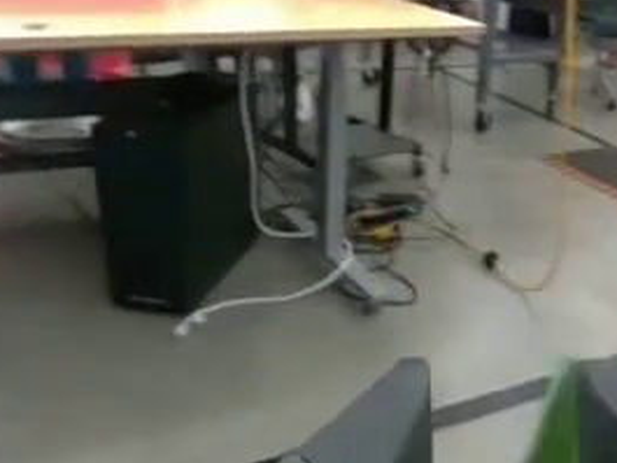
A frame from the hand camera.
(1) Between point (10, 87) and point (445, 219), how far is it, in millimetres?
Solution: 1572
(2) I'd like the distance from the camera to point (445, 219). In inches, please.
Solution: 117.2
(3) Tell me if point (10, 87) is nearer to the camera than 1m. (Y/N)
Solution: N.
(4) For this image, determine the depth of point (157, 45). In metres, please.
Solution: 1.786
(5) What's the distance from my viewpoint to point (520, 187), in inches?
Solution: 130.4
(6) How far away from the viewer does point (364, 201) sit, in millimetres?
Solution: 3076
